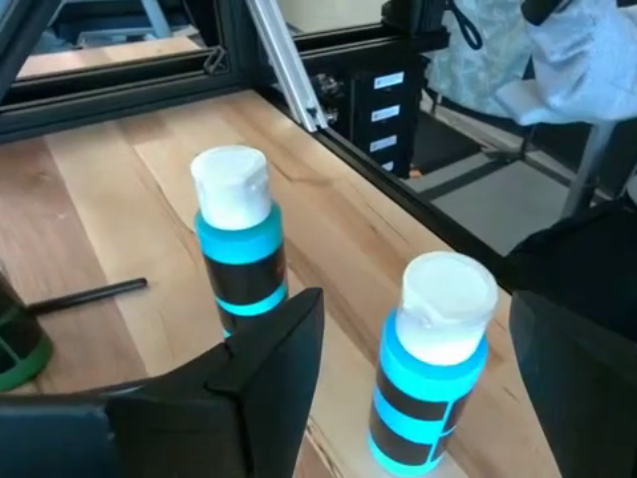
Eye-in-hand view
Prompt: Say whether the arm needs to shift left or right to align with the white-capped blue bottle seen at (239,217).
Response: left

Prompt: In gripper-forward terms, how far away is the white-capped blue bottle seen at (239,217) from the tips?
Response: 2.2 inches

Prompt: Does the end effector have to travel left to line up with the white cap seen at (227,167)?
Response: yep

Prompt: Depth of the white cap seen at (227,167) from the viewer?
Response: 6.1 inches

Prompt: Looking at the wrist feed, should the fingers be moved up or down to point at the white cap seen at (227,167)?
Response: up

